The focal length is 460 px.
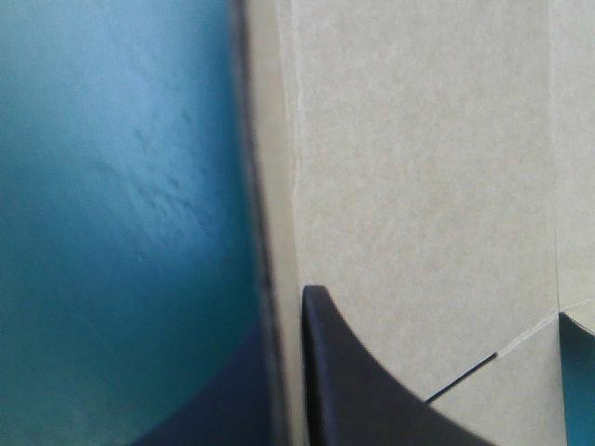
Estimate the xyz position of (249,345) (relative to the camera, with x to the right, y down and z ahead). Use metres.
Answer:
(-0.008, 0.028, 0.088)

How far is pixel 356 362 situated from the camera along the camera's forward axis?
0.081m

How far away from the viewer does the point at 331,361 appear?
3.18 inches

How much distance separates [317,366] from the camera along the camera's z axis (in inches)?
3.20

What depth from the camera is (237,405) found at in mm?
68

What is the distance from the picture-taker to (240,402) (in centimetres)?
6.9

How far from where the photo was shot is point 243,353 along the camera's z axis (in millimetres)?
85

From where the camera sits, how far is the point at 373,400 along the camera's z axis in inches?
2.72

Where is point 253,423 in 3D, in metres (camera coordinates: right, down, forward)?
(-0.006, 0.031, 0.063)

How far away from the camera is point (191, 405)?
69 mm

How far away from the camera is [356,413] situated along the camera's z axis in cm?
6.5
